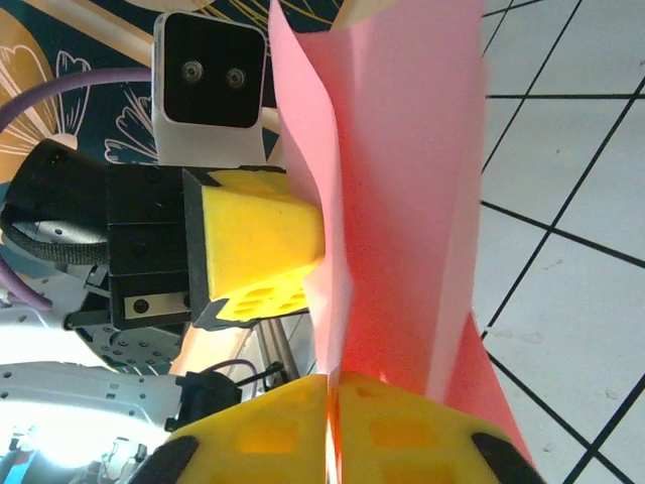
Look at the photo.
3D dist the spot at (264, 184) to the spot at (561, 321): 219 mm.
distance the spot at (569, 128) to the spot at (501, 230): 90 mm.
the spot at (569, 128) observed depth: 297 mm.
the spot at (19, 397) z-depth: 356 mm.
